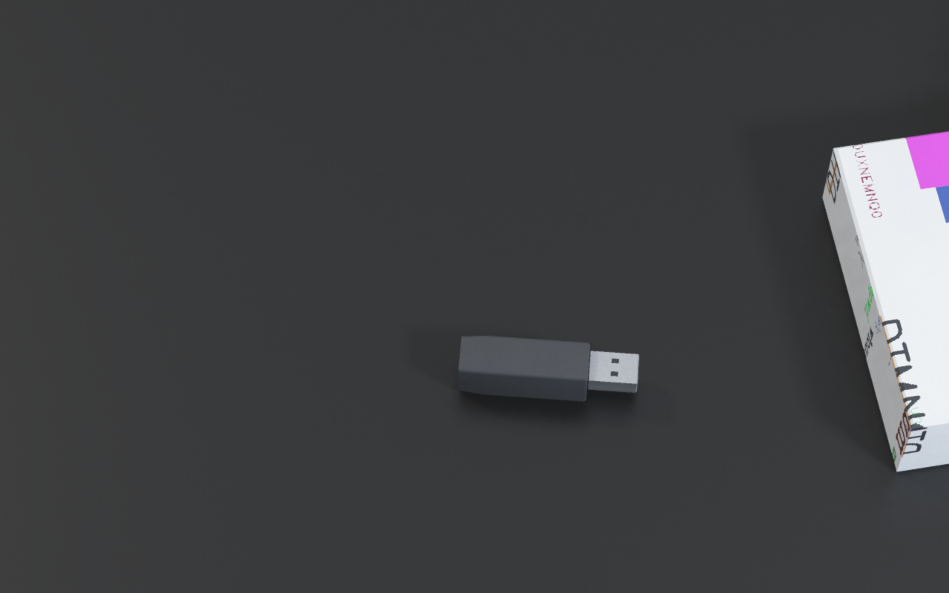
If I'm looking through this camera, how far away is the plug located at (x=542, y=368), in inches? Leave out the unit. Answer: 25.0
How far is pixel (x=589, y=353) away from the plug located at (x=542, y=368), in inches? Leave out the unit. Answer: 0.5
How much distance separates the camera from pixel (x=680, y=261), in inches? Leave out the unit. Answer: 26.1
What's the camera's distance to pixel (x=589, y=353), in inches? Leave out the unit. Answer: 25.0
How far do you reckon pixel (x=680, y=261) is from pixel (x=465, y=382), in inches? Leave out the unit. Answer: 2.6
distance camera pixel (x=580, y=330)
In inches, please. Leave out the unit. Answer: 25.7
Range to pixel (x=600, y=69), in inches? Leave out the unit. Answer: 27.2
What's the camera depth reading for pixel (x=937, y=230), in inches? Leave out the unit. Answer: 25.1
